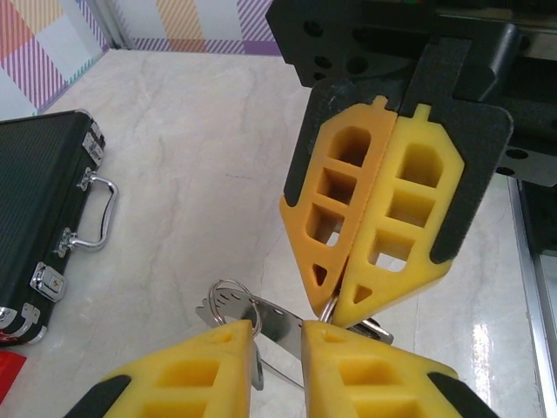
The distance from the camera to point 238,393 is 0.065 metres.
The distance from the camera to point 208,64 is 0.620 metres.
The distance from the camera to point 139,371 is 0.066 metres.
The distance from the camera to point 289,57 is 0.123 metres.
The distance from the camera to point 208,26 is 0.693 metres.
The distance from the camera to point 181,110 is 0.542 metres.
